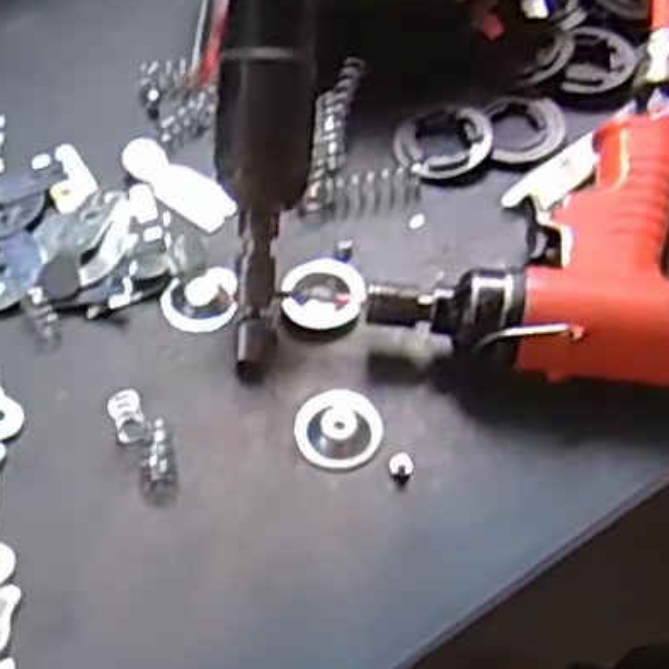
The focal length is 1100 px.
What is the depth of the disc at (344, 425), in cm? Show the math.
Edge pixels: (293, 431), (384, 431)
Physical size ≈ 3.8 cm
Size in pixels = 384 - 293 = 91 px
Distance = focal length × physical size / size in pixels = 1100 × 3.8 / 91 = 45.9 cm
